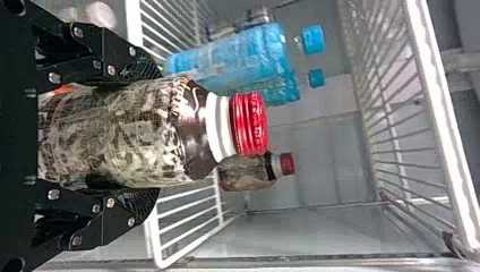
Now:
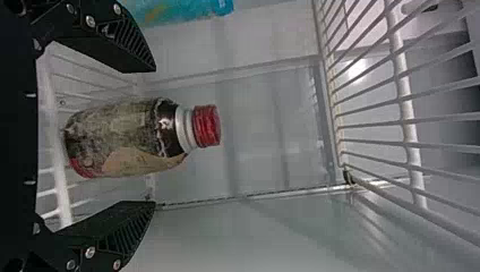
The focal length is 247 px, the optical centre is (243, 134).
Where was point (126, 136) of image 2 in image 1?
[247, 169]
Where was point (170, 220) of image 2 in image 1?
[263, 218]
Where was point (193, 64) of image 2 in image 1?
[272, 120]
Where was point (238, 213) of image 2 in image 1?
[305, 216]
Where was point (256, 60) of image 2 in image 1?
[314, 116]
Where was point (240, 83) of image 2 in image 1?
[304, 131]
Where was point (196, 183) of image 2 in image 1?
[275, 198]
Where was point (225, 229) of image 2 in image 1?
[298, 222]
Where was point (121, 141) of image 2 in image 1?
[245, 171]
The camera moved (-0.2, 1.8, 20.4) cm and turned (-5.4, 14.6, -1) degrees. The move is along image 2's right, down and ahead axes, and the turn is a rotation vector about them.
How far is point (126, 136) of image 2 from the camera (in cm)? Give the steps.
Same point in image 1: (247, 169)
Lens distortion: small
Without the rotation = (247, 169) rotated by (5.4, -14.6, 1) degrees = (183, 146)
Shift in x = 183 - 126 = 57 px
Pixels from centre = 183 - 243 = -60 px
Depth = (focal length * move right - pixels from centre * move ahead) / shift = (247 * (-0.2) - (-60) * 20.4) / 57 = (-49.4 - (-1224)) / 57 = 1174.6 / 57 = 20.6 cm
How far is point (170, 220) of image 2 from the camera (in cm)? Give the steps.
Same point in image 1: (263, 218)
Lens distortion: small
Without the rotation = (263, 218) rotated by (5.4, -14.6, 1) degrees = (199, 193)
Shift in x = 199 - 170 = 29 px
Pixels from centre = 199 - 243 = -44 px
Depth = (focal length * move right - pixels from centre * move ahead) / shift = (247 * (-0.2) - (-44) * 20.4) / 29 = (-49.4 - (-897.6)) / 29 = 848.2 / 29 = 29.2 cm
